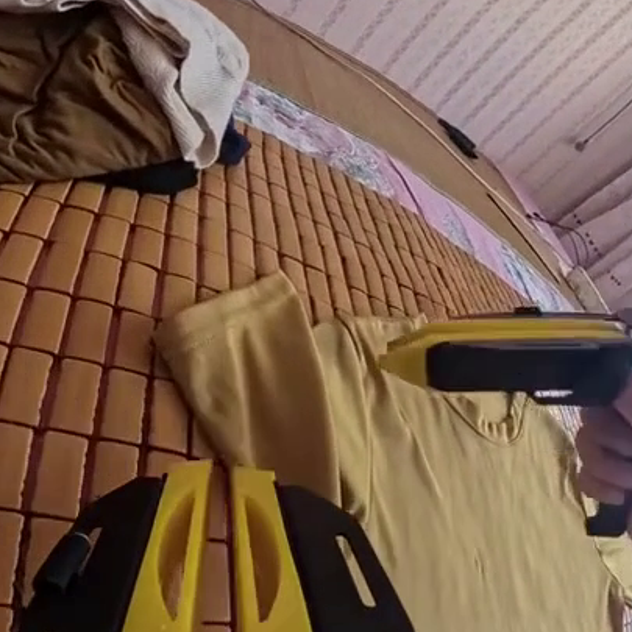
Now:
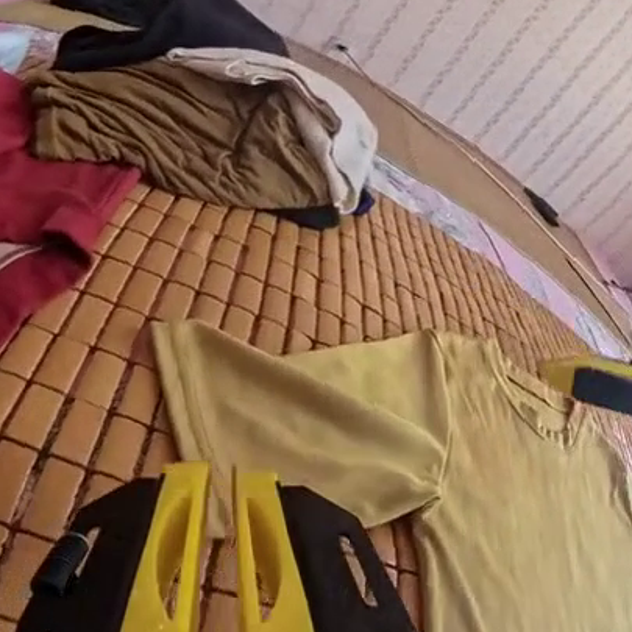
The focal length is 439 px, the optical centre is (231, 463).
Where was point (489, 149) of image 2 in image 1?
[397, 77]
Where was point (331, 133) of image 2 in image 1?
[177, 61]
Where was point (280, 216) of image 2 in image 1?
[109, 183]
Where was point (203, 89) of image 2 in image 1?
[0, 31]
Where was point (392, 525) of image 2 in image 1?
out of view
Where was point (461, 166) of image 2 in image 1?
[366, 97]
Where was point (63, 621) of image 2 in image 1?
on the gripper
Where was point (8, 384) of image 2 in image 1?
out of view
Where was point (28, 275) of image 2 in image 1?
out of view
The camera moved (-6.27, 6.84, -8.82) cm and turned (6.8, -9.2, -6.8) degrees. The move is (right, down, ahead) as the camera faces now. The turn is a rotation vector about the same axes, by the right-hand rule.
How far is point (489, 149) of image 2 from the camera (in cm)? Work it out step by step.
Match in image 1: (397, 77)
Lens distortion: too large to triangulate
Depth by eye ≈ 115.3 cm
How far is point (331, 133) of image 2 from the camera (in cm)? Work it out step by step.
Match in image 1: (177, 61)
Lens distortion: too large to triangulate
Depth by eye ≈ 34.9 cm
